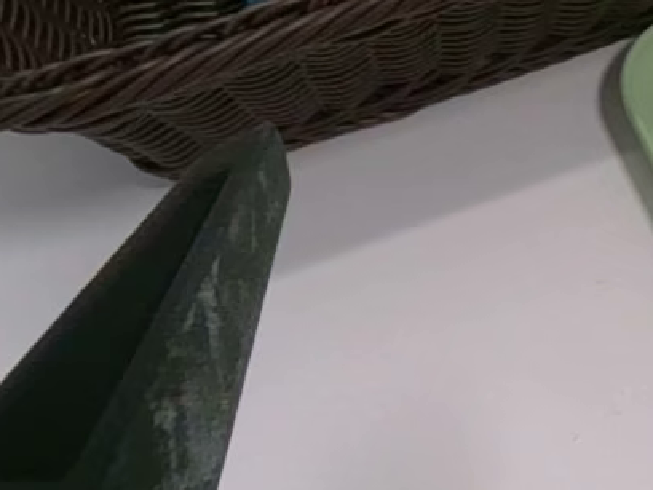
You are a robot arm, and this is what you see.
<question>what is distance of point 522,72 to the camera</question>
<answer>It's roughly 386 mm from the lens.</answer>
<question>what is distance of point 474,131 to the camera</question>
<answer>It's roughly 380 mm from the lens.</answer>
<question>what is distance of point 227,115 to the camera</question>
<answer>It's roughly 350 mm from the lens.</answer>
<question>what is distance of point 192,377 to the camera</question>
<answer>It's roughly 96 mm from the lens.</answer>
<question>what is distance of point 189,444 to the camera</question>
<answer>It's roughly 96 mm from the lens.</answer>
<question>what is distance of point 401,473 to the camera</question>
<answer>It's roughly 325 mm from the lens.</answer>
